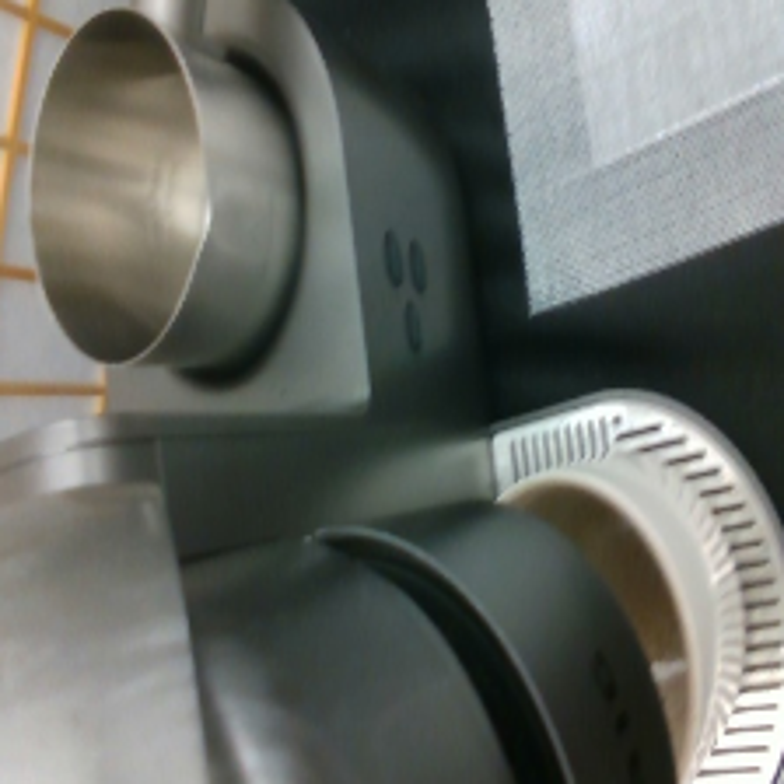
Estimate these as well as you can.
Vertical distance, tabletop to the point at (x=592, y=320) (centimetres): 0.0
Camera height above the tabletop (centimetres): 41.6
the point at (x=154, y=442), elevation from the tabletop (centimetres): 24.1
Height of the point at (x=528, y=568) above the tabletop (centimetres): 21.9
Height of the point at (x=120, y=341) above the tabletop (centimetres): 15.4
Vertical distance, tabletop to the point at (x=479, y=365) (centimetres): 1.5
